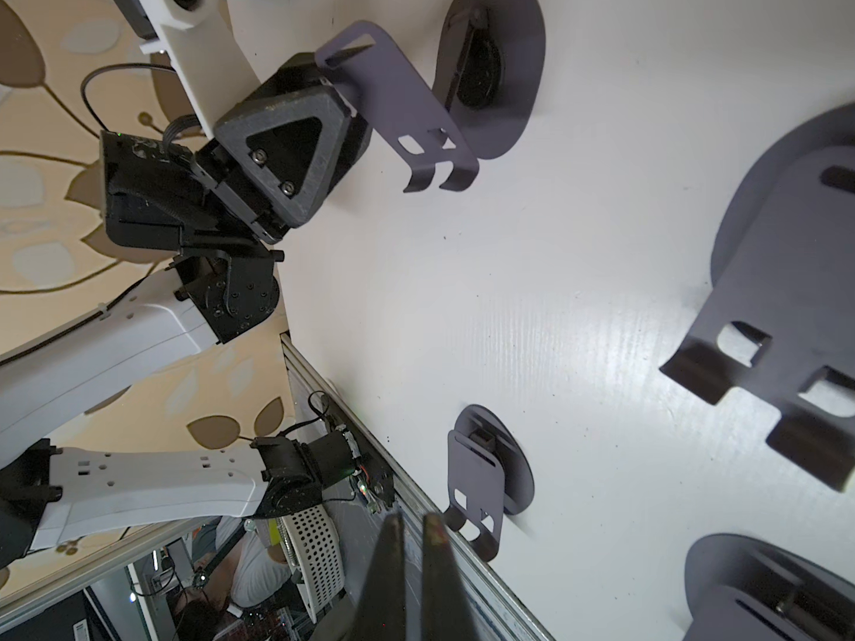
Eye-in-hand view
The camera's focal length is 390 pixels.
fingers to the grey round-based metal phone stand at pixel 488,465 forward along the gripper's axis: 15.3 centimetres.
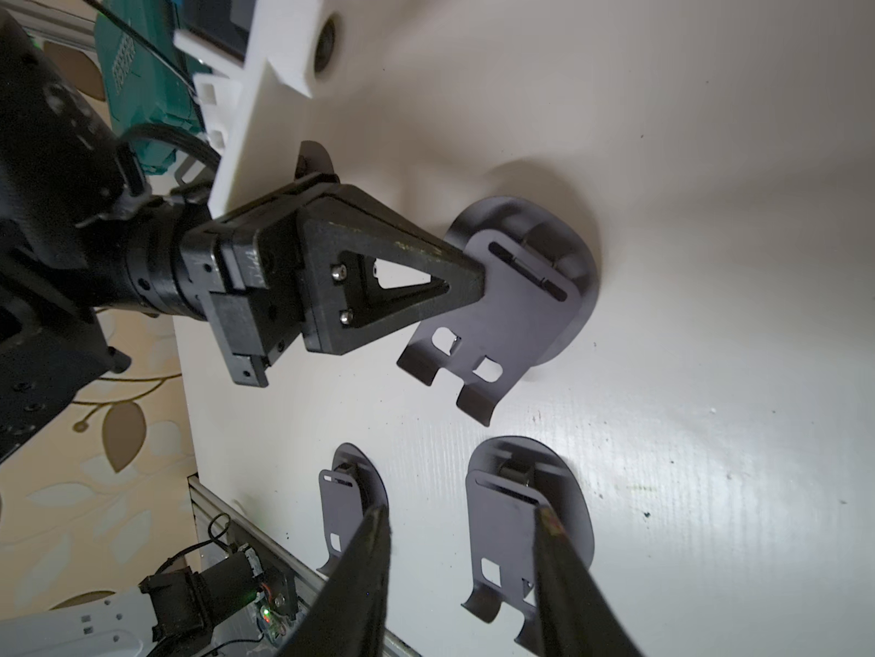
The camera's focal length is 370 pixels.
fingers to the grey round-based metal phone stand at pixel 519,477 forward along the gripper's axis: 8.9 centimetres.
